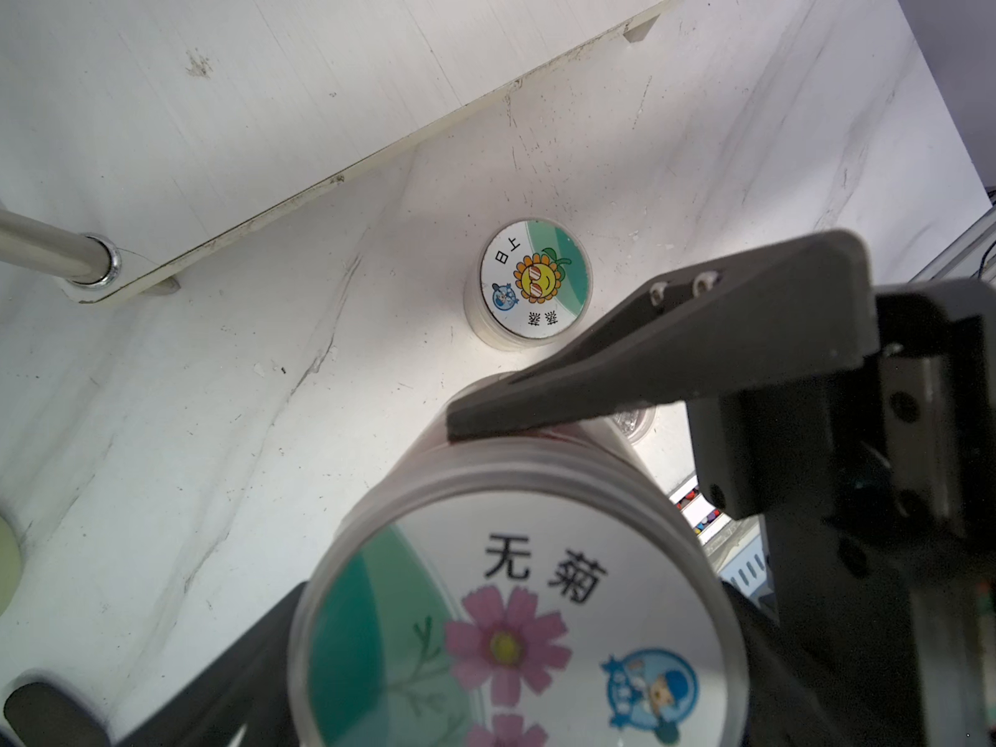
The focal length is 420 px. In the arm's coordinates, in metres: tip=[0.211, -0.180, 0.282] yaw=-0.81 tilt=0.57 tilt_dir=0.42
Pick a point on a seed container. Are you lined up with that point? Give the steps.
Seed container: at (512, 614)
Going straight down, the gripper lands at: (517, 605)
Gap right in the picture ≈ -0.007 m
Gap up in the picture ≈ 0.010 m (measured in the arm's xy plane; from this camera angle, the point appears below the landing spot)
Picture right, in the arm's axes = (cos(yaw), sin(yaw)) = (cos(-0.81), sin(-0.81)) = (0.689, -0.724)
Picture up, in the arm's axes = (-sin(yaw), cos(yaw)) = (0.724, 0.689)
Move = gap right × picture right + gap up × picture up = -0.007 × (0.689, -0.724) + 0.010 × (0.724, 0.689) = (0.002, 0.012) m
Target = tip + move = (0.211, -0.180) + (0.002, 0.012) = (0.213, -0.168) m
Length of the move = √(0.002² + 0.012²) = 0.012 m
Lined up (within 0.02 m)? 0.012 < 0.02, so yes
